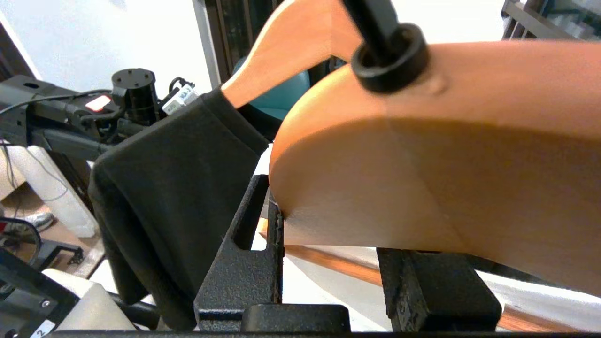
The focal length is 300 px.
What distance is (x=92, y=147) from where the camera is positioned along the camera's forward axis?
1.599ft

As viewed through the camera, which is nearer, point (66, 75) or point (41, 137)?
point (41, 137)

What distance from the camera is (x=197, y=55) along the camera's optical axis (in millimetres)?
1425

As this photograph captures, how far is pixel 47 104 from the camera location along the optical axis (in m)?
0.450

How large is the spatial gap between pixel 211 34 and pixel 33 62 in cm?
69.0

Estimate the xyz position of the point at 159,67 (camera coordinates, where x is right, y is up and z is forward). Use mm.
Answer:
(-697, 490, 1479)

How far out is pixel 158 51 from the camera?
143.7cm

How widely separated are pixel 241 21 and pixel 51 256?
1.263 meters

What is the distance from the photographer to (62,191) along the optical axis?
1.235m

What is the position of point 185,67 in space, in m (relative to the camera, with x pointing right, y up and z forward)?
(-0.568, 0.487, 1.472)

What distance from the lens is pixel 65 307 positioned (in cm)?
28.7

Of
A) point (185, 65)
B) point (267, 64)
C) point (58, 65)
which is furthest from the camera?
point (185, 65)

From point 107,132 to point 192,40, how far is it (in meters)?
1.086

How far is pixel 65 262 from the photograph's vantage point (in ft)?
4.039

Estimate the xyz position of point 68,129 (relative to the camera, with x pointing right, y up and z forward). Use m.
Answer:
(-0.378, 0.062, 0.487)

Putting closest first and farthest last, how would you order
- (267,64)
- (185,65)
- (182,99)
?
(267,64) → (182,99) → (185,65)

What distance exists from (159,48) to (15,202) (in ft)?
3.339

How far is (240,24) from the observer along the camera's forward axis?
138.0cm

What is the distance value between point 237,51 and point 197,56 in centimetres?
18.8

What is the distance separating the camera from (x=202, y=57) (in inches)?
56.25

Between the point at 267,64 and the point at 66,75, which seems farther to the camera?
the point at 66,75

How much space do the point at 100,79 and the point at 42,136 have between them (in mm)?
898
